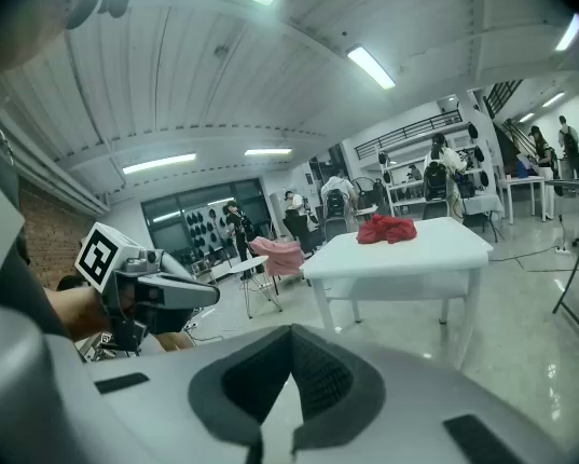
How far is pixel [295, 123] beyond pixel [251, 104] as seen from the camera? Reply in plain English. Behind pixel [251, 104], at a greater camera distance, sits pixel [295, 123], by 1.00 m.
Distance to pixel [202, 277] exceeds distance to pixel [214, 138] by how much? Reply in plain English. Along the optical axis, pixel [202, 277] lies beyond pixel [214, 138] by 1.19 m.
Find the depth of pixel [293, 312]. Reply in plain English. Pixel [293, 312] has a depth from the camera of 1.73 m.
How far do you reckon pixel [293, 312] is from pixel [222, 131]? Reply in plain English. The direct distance between pixel [293, 312] and pixel [222, 131] works out to 3.05 m.
I need the actual distance from pixel [214, 138] to pixel [251, 104], not the on-screen one. Reply in plain English. A string stretched from pixel [214, 138] to pixel [251, 104] would measure 0.84 m.
If I'm looking through this camera, how far away is pixel [183, 317]? Reply in plain English. Looking through the camera, pixel [183, 317] is about 0.18 m away.
